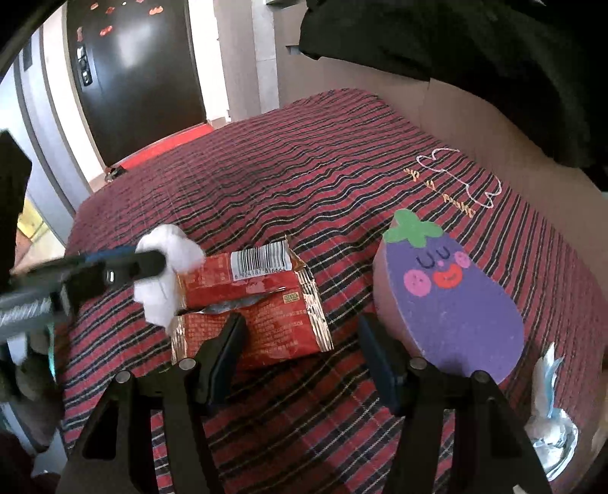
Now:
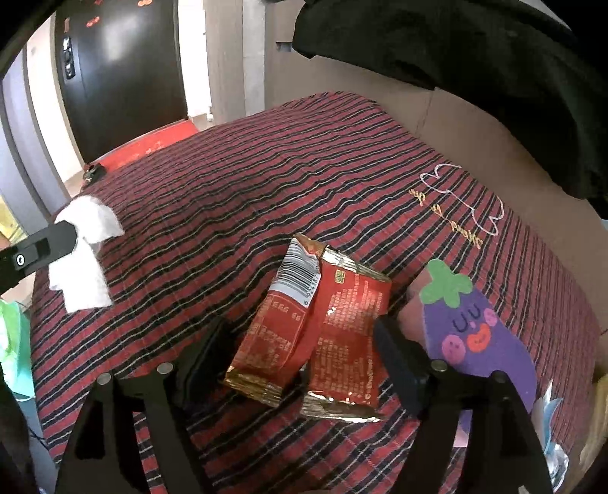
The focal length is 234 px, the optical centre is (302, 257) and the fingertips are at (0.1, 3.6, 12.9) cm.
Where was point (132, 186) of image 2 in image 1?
[158, 173]
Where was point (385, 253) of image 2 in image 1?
[374, 215]
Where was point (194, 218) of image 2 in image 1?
[213, 195]
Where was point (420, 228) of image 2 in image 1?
[411, 198]
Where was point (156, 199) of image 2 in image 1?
[180, 183]
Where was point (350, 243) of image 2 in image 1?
[344, 208]
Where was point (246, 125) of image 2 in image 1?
[259, 121]
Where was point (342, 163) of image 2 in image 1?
[343, 148]
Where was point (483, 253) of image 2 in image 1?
[476, 221]
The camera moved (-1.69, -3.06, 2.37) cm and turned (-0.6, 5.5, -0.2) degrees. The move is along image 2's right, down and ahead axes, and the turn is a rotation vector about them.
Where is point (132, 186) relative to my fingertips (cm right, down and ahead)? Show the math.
Same point in image 1: (158, 173)
Lens distortion: too large to triangulate
Depth by eye ≈ 19.8 cm
Right of the camera ≈ -18.7 cm
Down from the camera ≈ -7.8 cm
Offset = (right, down, depth) - fingertips = (-18.7, -7.8, 19.8) - (0.1, 3.6, 12.9) = (-18.8, -11.4, 6.9) cm
Between the fingers? no
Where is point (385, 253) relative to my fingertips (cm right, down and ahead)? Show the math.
Same point in image 1: (374, 215)
Lens distortion: small
Without the rotation = (374, 215) rotated by (0.6, -5.5, 0.2) degrees = (350, 214)
Shift in y = 214 - 253 = -39 px
Pixels from centre = 214 - 257 = -43 px
Depth = (focal length × move down - pixels from centre × move ahead) / shift = (234 × (-3.06) - (-43) × 2.37) / (-39) = (-716.04 - (-101.91)) / (-39) = -614.13 / (-39) = 15.7 cm
Right of the camera ≈ 5.8 cm
Down from the camera ≈ -0.3 cm
Offset = (right, down, depth) - fingertips = (5.8, -0.3, 15.7) - (0.1, 3.6, 12.9) = (5.7, -3.9, 2.8) cm
Between the fingers? no
